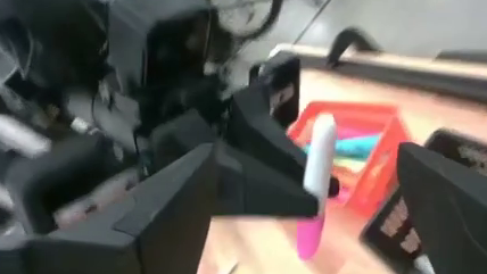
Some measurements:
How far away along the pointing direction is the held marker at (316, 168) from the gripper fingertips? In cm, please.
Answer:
4.0 cm
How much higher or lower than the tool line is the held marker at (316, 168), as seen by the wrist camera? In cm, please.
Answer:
3.1 cm down
